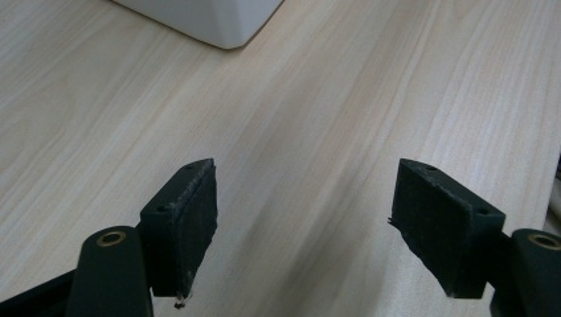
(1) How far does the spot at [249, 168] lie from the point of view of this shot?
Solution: 0.143 m
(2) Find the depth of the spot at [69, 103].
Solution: 0.157 m
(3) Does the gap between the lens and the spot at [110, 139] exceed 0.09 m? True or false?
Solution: True
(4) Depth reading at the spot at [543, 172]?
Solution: 0.140 m
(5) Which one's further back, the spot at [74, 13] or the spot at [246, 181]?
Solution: The spot at [74, 13]
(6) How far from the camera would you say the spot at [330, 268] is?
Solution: 0.126 m
